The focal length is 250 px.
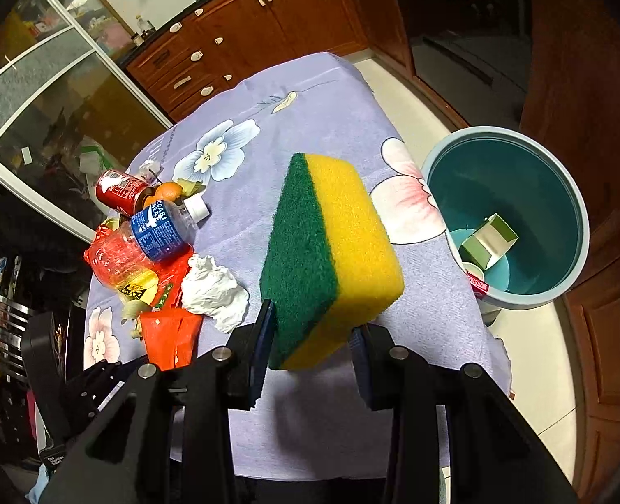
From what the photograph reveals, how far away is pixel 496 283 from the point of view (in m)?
0.39

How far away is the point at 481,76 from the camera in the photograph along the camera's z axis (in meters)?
0.41

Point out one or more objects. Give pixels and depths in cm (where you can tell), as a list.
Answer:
- crumpled white tissue [213, 291]: 19.7 cm
- yellow-and-green sponge [335, 250]: 6.9 cm
- teal bin [577, 209]
- small carton [489, 242]: 33.6 cm
- orange fruit [168, 190]: 28.0 cm
- orange foil wrapper [170, 336]: 21.0 cm

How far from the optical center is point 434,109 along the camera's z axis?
818 mm

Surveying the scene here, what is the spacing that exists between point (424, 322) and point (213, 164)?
32.4 cm

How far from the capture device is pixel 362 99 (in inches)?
10.63

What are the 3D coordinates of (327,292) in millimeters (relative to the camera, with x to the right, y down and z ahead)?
(5, 11, 67)

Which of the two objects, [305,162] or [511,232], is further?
[511,232]

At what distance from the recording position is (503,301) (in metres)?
0.18

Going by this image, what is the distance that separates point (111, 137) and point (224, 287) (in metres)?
1.70

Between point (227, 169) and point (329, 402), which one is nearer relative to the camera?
point (329, 402)

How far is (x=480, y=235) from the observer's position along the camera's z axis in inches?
13.51

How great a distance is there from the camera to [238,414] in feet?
0.57

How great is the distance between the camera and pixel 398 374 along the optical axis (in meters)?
0.07

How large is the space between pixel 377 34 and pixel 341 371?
1361 millimetres

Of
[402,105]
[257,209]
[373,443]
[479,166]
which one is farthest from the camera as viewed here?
[402,105]

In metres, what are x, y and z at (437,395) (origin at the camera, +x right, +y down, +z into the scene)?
(0.041, 0.047, 0.065)

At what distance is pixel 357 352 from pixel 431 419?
0.04 metres
